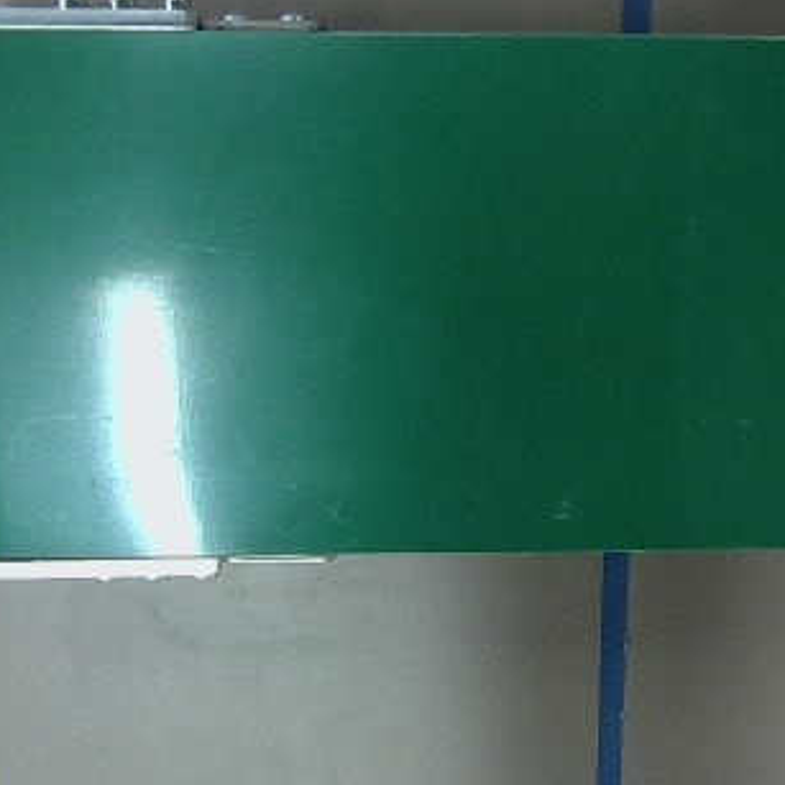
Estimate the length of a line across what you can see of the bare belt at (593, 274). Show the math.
True span ≈ 14.8 cm
Edges: (593, 37), (593, 551)
Apparent span = 551 − 37 = 514 px
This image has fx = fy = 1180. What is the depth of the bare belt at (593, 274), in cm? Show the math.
Depth = focal length × true span / apparent span = 1180 × 14.8 / 514 = 34.0 cm
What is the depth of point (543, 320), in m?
0.345
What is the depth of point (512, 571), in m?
0.434
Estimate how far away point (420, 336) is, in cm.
34.4
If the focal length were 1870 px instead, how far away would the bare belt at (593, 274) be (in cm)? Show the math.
Depth = focal length × true span / apparent span = 1870 × 14.8 / 514 = 53.8 cm
